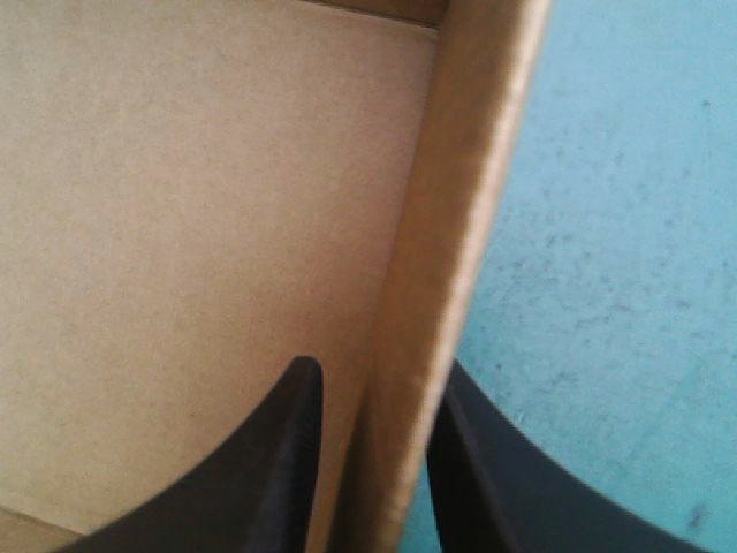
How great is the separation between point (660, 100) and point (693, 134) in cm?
1.6

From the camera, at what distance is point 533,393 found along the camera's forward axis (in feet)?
0.659

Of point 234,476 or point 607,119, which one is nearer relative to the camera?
point 234,476

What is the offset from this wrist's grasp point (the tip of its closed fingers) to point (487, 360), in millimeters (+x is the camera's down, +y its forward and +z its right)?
(7, 78, 41)

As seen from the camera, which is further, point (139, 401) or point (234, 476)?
point (139, 401)

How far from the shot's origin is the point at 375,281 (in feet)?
0.620

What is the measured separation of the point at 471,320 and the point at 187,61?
0.130 m

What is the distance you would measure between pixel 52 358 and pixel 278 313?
7.8 centimetres

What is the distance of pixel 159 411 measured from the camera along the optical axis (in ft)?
0.633

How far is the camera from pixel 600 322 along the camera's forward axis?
20.0cm

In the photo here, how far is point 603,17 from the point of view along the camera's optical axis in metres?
0.198

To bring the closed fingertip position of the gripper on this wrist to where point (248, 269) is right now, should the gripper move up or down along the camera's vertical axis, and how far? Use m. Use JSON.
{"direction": "up", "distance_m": 0.026}

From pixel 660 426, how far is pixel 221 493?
18.0 cm

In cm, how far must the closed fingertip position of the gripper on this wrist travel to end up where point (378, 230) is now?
7.7

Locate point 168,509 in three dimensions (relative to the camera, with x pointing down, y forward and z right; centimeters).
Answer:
(3.1, 6.8, -2.4)

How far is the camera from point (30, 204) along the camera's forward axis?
0.192 m

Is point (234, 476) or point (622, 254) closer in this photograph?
point (234, 476)

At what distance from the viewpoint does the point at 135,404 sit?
193 mm

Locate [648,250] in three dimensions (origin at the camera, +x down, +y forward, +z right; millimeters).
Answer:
(0, 200, 98)

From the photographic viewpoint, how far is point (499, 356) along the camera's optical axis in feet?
0.657

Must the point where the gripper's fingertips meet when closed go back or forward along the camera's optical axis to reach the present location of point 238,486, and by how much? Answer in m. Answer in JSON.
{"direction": "back", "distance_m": 0.049}

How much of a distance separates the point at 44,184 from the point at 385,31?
124mm

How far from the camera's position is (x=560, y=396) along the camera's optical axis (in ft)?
0.659

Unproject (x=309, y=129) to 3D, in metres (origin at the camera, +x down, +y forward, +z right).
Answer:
(-0.040, 0.189, -0.019)

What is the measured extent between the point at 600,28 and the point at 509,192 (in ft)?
0.211
